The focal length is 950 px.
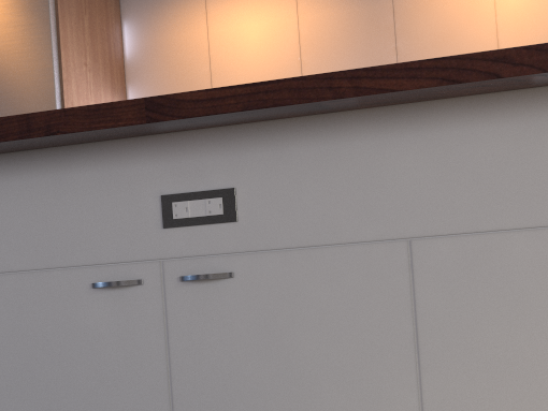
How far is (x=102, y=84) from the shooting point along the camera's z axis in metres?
4.91

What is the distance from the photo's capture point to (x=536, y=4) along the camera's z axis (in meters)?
4.31

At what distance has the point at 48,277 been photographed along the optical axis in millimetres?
2055

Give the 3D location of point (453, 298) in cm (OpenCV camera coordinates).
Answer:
(33, 17, 172)

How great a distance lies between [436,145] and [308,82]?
0.86ft

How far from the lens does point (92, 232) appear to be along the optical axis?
202 centimetres

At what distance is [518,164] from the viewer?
5.54ft

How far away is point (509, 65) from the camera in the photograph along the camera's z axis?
62.6 inches

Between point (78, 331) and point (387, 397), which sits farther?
point (78, 331)

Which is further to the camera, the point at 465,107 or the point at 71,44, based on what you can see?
the point at 71,44

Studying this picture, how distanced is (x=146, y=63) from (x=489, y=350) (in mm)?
3667

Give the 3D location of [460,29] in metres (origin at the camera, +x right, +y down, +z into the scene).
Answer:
(0.87, -0.83, 4.44)

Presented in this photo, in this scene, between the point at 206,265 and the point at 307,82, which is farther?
the point at 206,265

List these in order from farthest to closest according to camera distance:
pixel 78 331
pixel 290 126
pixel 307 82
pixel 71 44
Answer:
pixel 71 44
pixel 78 331
pixel 290 126
pixel 307 82

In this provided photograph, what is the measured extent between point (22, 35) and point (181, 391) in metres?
3.09

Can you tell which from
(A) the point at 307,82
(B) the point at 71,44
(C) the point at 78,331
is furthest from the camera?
(B) the point at 71,44

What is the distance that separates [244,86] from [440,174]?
39 centimetres

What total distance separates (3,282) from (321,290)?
2.35 ft

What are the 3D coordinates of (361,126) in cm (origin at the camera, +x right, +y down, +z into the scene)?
(17, -15, 181)

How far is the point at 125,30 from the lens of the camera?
5125 millimetres

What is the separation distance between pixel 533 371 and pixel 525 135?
427 mm

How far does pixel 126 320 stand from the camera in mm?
1982

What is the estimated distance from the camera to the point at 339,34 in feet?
15.3
